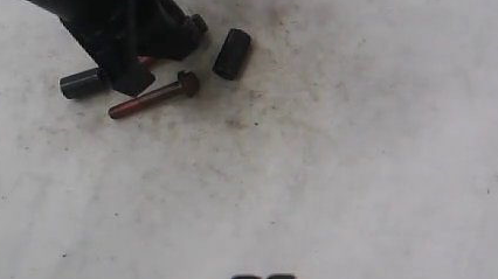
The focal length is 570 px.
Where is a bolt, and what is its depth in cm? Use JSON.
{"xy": [188, 84], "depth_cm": 42.2}
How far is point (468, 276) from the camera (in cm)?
33.1
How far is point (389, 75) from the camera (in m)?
0.387
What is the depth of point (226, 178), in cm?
39.8
